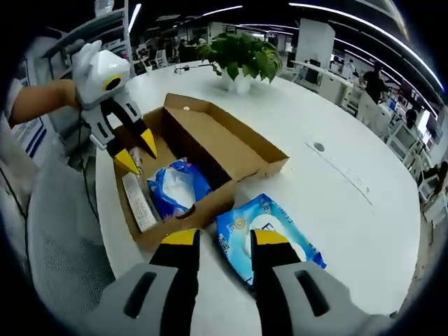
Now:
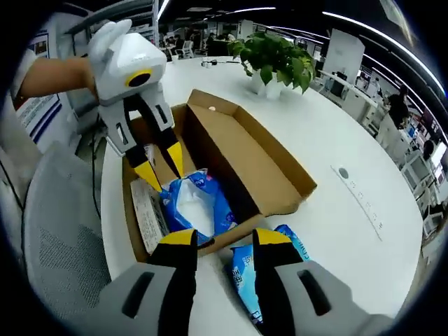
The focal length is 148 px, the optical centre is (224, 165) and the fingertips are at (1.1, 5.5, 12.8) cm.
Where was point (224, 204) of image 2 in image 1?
[203, 182]
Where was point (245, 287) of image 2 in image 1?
[233, 253]
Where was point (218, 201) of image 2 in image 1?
[197, 180]
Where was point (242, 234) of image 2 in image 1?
[219, 199]
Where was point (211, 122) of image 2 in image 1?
[186, 120]
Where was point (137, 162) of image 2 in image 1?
[116, 151]
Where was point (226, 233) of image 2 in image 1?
[204, 199]
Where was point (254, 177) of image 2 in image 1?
[226, 155]
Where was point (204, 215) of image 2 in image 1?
[186, 194]
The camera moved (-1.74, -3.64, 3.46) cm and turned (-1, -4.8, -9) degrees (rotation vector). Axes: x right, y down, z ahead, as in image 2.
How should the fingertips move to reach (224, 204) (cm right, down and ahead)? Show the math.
Same point in image 1: (203, 182)
Lens distortion: small
With the camera's turn undone = (203, 182) rotated by (1, 4.8, 9) degrees = (213, 177)
Disparity in y = 177 - 204 = -27 px
Pixels from centre = 177 - 165 = 12 px
Depth = (focal length · move down - pixels from centre · move ahead) / disparity = (148 · (-3.64) - 12 · 3.46) / (-27) = (-538.72 - 41.52) / (-27) = -580.24 / (-27) = 21.5 cm
Right of the camera ≈ -0.1 cm
Down from the camera ≈ 5.8 cm
From the fingertips = (right, down, depth) - fingertips = (-0.1, 5.8, 21.5) - (1.1, 5.5, 12.8) = (-1.2, 0.3, 8.7) cm
If I closed now, would that point be between the fingertips? no
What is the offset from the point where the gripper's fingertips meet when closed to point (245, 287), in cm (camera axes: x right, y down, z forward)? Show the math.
Same point in image 1: (233, 253)
Lens distortion: too large to triangulate
Depth ≈ 13.6 cm
Right of the camera ≈ 2.6 cm
Down from the camera ≈ 15.2 cm
From the fingertips = (right, down, depth) - fingertips = (2.6, 15.2, 13.6) - (1.1, 5.5, 12.8) = (1.5, 9.7, 0.8) cm
If I closed now, would that point be between the fingertips? no
